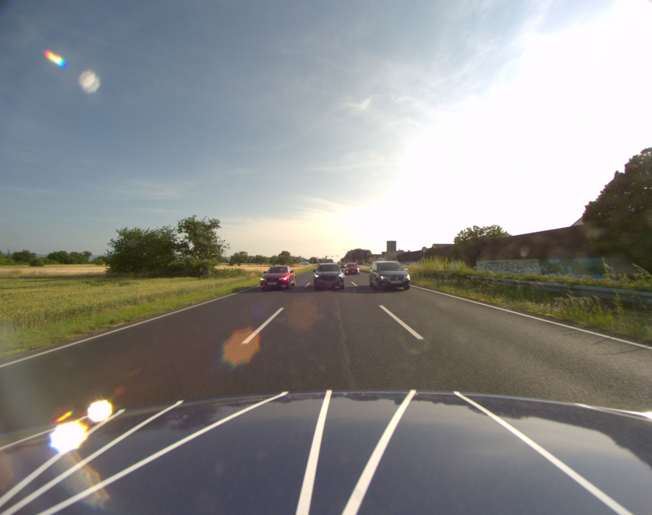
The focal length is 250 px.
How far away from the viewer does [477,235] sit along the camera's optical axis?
49695 mm

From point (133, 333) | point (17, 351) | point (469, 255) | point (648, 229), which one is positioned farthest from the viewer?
point (469, 255)

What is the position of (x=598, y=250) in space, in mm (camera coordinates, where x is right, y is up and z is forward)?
(24827, 646, 22304)

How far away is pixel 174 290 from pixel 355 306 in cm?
1264

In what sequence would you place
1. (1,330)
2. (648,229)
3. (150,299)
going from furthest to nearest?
(648,229) > (150,299) > (1,330)

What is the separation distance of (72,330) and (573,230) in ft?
149

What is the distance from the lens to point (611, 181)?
72.5ft

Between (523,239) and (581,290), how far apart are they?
39573 mm

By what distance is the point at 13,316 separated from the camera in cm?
859

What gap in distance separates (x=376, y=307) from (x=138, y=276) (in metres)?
36.9

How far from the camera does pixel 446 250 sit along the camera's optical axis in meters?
66.7

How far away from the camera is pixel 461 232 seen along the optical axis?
52.5 meters

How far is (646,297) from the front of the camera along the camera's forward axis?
5.88 meters

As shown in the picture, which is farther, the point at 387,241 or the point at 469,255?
the point at 469,255

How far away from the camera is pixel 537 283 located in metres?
9.07

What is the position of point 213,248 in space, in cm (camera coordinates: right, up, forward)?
(-1567, 114, 3479)

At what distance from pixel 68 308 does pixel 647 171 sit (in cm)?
3928

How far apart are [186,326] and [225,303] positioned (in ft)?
13.9

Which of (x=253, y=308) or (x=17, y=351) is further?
(x=253, y=308)

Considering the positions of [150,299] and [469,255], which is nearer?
[150,299]

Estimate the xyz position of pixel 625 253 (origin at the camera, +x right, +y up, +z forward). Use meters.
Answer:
(25.32, 0.29, 20.63)

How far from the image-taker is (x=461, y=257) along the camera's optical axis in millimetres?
51351

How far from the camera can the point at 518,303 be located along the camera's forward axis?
8.64 meters
